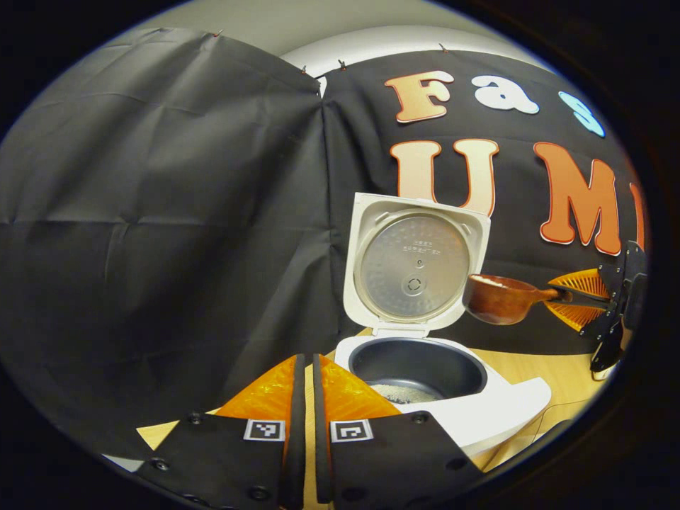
### Point (x=256, y=245) — depth?
A) 286mm
B) 434mm
C) 658mm
D) 188mm
C) 658mm

### From where this photo was taken, how far away is point (x=434, y=399)?
A) 136mm
B) 64mm
C) 30mm
D) 287mm
D) 287mm

### Looking at this photo, what's the depth of point (x=165, y=107)?
A) 360mm
B) 206mm
C) 627mm
A) 360mm

### Where along the depth axis is point (x=159, y=120), counting from the camera?
A) 184mm
B) 356mm
B) 356mm

### Between point (x=263, y=392) and point (x=348, y=352), which is further from where the shot was taken?
A) point (x=348, y=352)
B) point (x=263, y=392)
A) point (x=348, y=352)

### distance camera point (x=280, y=189)
A) 1175mm
B) 445mm
C) 723mm
D) 274mm
C) 723mm

